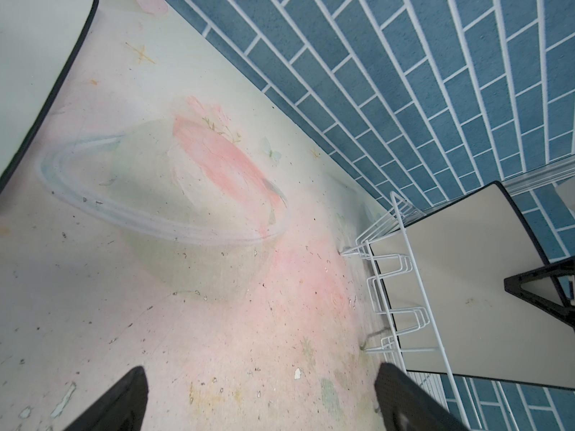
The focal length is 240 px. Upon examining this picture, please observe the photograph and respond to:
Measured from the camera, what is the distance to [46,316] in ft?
0.42

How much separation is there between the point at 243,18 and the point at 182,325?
1.314ft

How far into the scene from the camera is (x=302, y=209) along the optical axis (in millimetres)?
398

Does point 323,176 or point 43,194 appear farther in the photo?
point 323,176

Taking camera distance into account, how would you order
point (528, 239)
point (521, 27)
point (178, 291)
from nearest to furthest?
point (178, 291)
point (528, 239)
point (521, 27)

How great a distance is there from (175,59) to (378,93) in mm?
357

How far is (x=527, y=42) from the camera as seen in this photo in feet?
1.44

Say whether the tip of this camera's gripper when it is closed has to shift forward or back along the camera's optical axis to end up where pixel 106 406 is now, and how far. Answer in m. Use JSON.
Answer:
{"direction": "back", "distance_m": 0.027}

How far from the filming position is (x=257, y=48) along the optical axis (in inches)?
15.99

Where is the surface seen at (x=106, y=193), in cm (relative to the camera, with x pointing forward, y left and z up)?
(18.0, 14.5, 1.6)

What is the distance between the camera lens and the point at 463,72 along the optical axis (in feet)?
1.53

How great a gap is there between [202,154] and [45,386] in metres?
0.22

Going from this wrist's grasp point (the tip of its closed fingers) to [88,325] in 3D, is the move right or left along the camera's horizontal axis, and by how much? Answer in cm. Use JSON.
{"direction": "left", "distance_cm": 12.1}

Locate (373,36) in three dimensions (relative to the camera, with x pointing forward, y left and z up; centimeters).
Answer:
(40.7, -12.8, 25.3)

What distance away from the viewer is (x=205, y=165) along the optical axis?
272 millimetres

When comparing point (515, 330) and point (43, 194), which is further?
point (515, 330)

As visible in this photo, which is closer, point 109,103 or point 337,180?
point 109,103

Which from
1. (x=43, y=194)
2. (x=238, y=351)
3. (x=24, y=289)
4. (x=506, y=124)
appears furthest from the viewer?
(x=506, y=124)

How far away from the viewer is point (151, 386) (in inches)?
6.14

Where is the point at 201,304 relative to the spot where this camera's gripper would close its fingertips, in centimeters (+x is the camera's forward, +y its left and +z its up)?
(11.9, 6.7, -1.8)

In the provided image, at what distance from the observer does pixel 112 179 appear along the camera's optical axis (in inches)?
7.41

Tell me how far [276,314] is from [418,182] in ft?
1.98

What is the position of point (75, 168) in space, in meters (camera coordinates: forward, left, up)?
(0.170, 0.161, 0.033)

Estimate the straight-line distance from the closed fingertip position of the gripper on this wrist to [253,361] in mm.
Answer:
160

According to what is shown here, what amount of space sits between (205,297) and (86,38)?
0.25 m

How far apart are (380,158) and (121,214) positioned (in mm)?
581

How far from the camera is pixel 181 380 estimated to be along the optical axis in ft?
0.56
